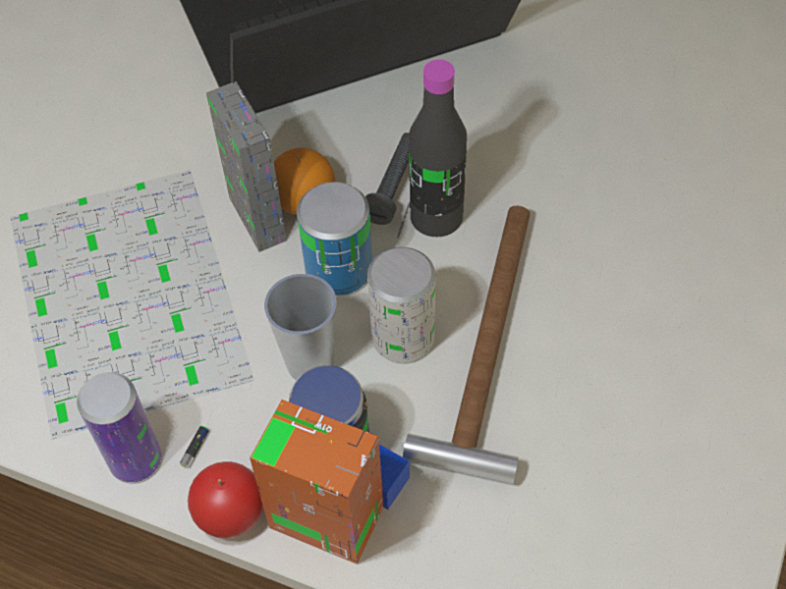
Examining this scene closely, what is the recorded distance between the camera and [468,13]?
4.473 ft

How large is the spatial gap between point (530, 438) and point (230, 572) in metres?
1.02

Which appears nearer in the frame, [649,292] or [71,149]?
[649,292]

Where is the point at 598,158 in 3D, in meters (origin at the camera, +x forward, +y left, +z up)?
(1.365, -0.239, 0.158)

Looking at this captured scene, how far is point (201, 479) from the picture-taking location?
3.563ft

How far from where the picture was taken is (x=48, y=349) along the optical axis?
1237 mm

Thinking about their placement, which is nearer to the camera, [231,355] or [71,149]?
[231,355]

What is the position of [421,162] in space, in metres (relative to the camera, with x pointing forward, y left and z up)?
(1.209, -0.029, 0.136)

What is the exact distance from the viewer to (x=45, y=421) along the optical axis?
1.19 m

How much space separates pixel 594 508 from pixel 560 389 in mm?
132

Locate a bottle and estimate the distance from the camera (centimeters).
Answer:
(437,156), 119.2 centimeters

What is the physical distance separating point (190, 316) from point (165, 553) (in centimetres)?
92.6

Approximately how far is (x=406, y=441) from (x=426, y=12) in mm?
490

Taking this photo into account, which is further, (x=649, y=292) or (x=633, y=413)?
(x=649, y=292)

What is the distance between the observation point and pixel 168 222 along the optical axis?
1.33m

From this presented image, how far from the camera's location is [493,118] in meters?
1.40

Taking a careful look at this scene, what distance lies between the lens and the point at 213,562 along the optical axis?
2.05 meters

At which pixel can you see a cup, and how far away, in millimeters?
(301,313), 1189 millimeters

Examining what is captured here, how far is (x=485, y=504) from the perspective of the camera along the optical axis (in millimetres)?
1132
